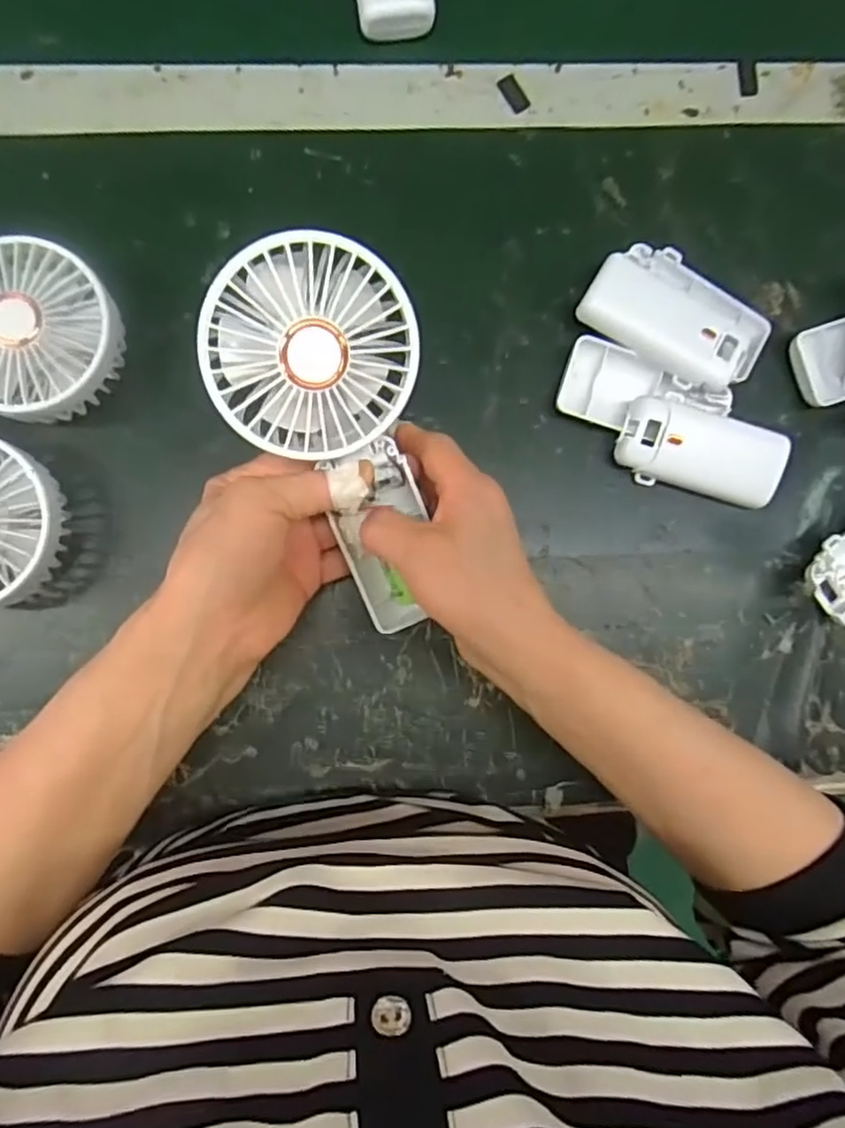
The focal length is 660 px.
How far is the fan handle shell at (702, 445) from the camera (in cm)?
36.9
